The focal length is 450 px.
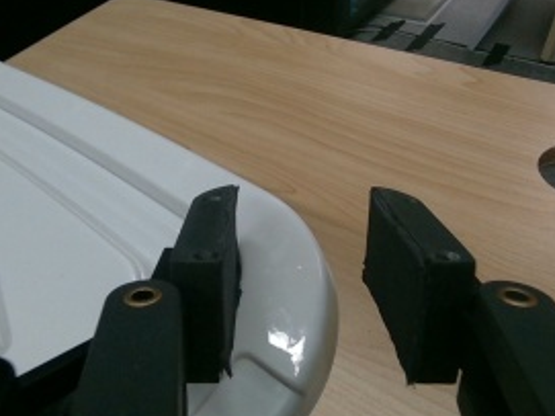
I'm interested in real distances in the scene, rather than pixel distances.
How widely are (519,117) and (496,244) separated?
0.117m

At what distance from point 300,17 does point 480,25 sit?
66.2 centimetres

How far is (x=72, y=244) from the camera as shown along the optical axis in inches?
4.70

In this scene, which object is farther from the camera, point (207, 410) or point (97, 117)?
point (97, 117)

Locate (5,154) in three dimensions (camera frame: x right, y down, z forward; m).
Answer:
(-0.101, -0.020, 0.161)

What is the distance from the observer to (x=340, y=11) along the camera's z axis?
1427mm

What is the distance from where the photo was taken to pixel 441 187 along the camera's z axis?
284 mm

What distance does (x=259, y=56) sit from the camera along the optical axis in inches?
16.49

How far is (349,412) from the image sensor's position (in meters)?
0.205

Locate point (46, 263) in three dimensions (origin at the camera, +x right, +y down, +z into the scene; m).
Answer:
(-0.060, 0.014, 0.115)

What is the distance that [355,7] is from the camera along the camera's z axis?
1.515 m

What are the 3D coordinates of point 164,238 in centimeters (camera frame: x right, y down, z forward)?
(-2.8, 0.8, 11.1)

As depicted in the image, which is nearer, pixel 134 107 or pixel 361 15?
pixel 134 107

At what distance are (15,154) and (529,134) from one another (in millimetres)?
306

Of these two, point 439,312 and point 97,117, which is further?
point 97,117

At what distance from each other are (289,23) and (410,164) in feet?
3.996

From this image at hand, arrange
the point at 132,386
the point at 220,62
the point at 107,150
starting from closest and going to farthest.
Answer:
1. the point at 132,386
2. the point at 107,150
3. the point at 220,62

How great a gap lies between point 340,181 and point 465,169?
81mm

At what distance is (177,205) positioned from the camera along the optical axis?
11.7 centimetres

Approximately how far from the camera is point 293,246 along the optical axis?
97mm

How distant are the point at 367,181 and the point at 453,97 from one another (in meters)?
0.110

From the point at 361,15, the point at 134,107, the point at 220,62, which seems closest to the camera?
the point at 134,107

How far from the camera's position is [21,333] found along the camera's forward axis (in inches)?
3.83
